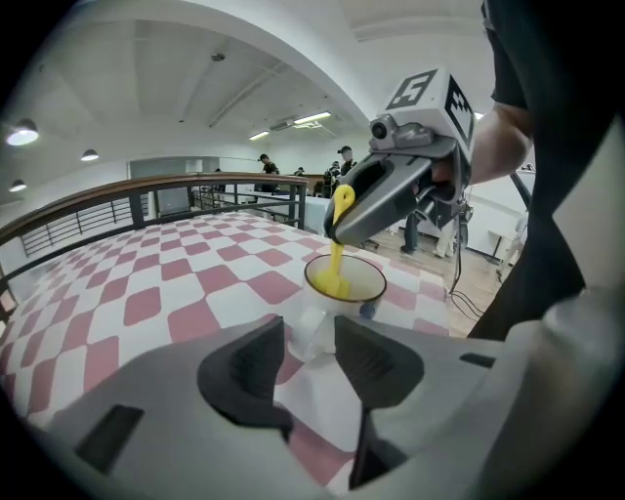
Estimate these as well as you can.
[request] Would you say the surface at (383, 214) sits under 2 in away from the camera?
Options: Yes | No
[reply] No
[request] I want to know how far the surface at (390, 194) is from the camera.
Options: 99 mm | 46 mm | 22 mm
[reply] 99 mm
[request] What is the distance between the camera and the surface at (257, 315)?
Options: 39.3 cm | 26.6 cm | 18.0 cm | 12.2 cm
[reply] 18.0 cm
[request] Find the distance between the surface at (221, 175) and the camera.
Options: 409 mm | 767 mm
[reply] 767 mm
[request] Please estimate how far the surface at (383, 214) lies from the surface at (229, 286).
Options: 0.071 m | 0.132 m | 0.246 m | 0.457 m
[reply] 0.246 m
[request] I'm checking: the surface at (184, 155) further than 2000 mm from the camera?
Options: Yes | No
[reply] Yes
